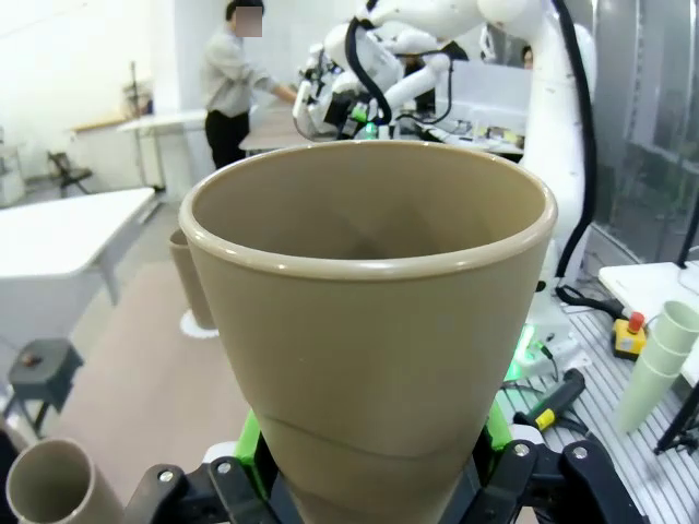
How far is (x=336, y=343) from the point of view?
6.1 centimetres

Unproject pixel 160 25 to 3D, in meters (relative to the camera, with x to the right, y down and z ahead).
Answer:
(-1.666, -2.137, 2.762)

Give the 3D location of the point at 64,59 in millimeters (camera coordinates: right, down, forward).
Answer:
(-3345, -2459, 3341)

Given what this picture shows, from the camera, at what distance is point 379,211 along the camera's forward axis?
12.1 centimetres

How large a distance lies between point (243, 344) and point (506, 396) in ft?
2.340

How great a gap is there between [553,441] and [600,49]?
11.967ft

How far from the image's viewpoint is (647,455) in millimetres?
509

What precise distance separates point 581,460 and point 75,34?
528.1cm

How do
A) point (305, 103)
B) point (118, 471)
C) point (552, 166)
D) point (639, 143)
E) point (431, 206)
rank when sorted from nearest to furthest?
1. point (431, 206)
2. point (118, 471)
3. point (552, 166)
4. point (305, 103)
5. point (639, 143)

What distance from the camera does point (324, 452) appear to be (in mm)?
82

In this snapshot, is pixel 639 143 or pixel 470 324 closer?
pixel 470 324

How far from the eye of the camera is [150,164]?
3.502 meters

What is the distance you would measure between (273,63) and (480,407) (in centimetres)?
511.0

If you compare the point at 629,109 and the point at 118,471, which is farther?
the point at 629,109

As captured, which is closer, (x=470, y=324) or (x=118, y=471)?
(x=470, y=324)

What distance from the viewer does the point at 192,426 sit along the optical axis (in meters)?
0.449

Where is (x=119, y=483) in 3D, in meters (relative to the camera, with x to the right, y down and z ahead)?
(-0.269, 0.251, 0.363)

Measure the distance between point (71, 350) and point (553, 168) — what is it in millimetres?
1567

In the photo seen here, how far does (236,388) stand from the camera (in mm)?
513

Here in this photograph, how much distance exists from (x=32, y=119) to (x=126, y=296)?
194.93 inches

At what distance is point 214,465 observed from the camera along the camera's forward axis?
9.5cm

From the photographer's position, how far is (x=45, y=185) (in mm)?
4039

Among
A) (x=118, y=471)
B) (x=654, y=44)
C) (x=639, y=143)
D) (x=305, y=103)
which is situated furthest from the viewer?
(x=639, y=143)
